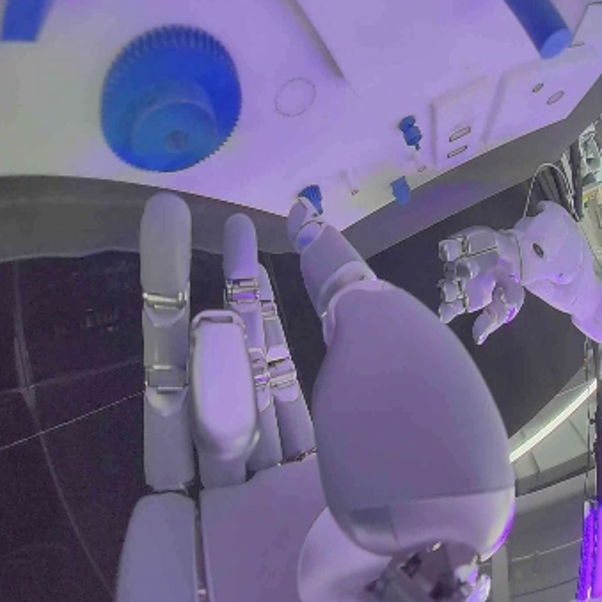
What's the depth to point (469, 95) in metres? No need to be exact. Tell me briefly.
0.13 metres or so.
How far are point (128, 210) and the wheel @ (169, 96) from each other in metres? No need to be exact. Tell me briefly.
Roughly 0.10 metres in a straight line.
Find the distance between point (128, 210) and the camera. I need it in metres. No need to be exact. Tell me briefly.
Depth: 0.14 metres.
